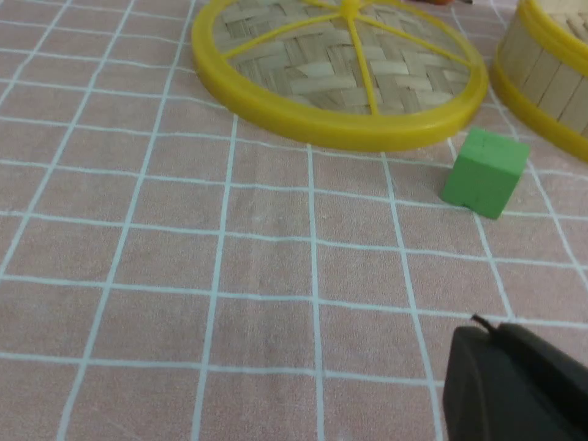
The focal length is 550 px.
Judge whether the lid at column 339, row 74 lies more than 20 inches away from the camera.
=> No.
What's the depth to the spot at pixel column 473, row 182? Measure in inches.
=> 12.5 inches.
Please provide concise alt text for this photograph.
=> Woven items with yellow rims and a small green block rest on a surface with a pale grid pattern.
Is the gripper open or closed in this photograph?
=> It cannot be determined, as only a dark part at the lower right edge is visible.
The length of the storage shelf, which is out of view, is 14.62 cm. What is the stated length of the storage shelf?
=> 14.62 cm
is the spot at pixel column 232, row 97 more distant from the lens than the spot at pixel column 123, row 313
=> Yes.
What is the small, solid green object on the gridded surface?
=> It appears to be a small green block.
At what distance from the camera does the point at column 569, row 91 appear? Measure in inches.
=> 14.8 inches.
